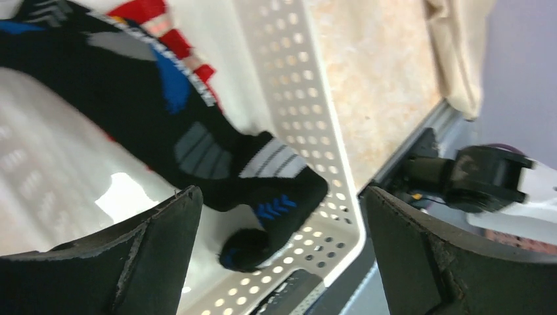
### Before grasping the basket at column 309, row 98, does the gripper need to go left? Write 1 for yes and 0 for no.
0

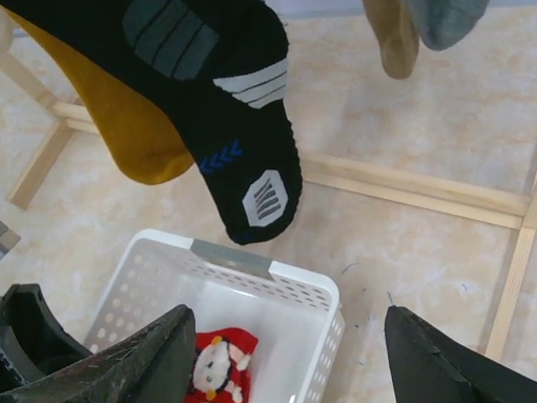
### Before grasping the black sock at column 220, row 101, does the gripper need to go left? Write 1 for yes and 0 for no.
1

